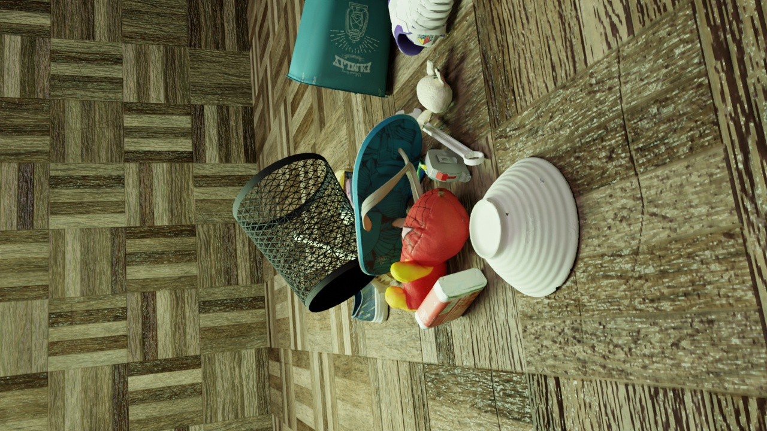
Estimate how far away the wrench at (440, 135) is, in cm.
89.9
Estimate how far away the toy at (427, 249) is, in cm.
86.9
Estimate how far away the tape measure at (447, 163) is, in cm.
84.8
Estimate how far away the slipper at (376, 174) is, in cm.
90.5
